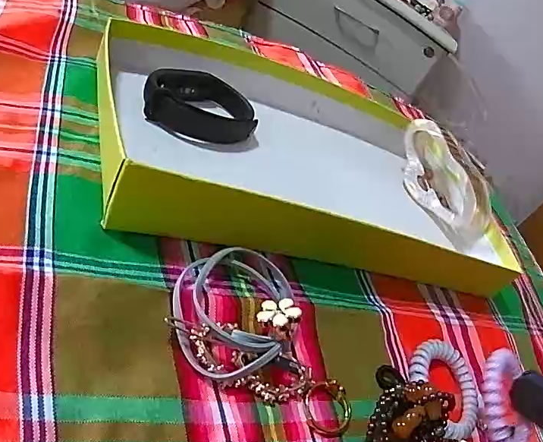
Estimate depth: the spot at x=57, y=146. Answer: Roughly 19.3 centimetres.
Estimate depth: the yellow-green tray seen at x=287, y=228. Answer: Roughly 20.0 centimetres.
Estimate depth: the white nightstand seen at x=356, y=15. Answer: Roughly 90.4 centimetres.
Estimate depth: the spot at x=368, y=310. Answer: Roughly 22.0 centimetres.
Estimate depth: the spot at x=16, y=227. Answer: Roughly 15.1 centimetres.
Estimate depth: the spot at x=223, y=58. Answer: Roughly 29.3 centimetres.
